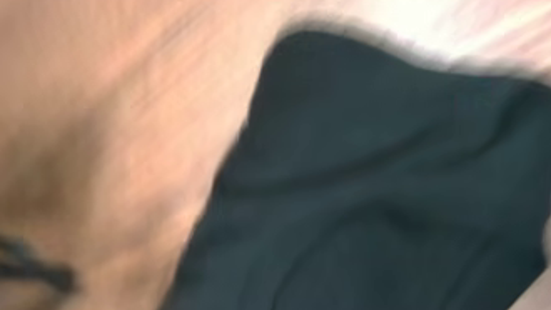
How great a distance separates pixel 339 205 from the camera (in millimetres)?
301

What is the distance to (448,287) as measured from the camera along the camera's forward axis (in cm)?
28.4

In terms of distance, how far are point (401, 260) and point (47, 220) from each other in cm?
26.3

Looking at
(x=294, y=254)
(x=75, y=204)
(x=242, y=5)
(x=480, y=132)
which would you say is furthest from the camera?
(x=75, y=204)

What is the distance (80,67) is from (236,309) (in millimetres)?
212

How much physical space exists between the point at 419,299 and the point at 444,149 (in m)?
0.08

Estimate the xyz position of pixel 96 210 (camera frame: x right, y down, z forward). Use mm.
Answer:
(-131, 41, 385)

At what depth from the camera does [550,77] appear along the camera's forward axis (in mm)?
300

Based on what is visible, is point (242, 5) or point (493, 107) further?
point (242, 5)

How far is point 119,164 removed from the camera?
38.0cm

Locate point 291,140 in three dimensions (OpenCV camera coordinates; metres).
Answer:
(0.008, -0.008, 0.313)

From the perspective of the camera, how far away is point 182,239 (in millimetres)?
362

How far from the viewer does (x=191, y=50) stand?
0.37 m

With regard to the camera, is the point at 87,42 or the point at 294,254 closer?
the point at 294,254

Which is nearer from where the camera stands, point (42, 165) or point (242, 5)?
point (242, 5)

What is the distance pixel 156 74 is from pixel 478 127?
0.21 meters

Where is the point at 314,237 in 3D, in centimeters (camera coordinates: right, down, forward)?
(2.1, 4.7, 30.5)

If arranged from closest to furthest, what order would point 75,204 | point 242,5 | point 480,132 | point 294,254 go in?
point 480,132 → point 294,254 → point 242,5 → point 75,204

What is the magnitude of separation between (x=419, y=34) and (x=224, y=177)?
140 millimetres

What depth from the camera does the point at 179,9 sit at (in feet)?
1.22

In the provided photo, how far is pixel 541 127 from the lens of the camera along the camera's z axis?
0.903 ft

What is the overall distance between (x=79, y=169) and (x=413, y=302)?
0.821ft

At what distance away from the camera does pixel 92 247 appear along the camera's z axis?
1.260 feet
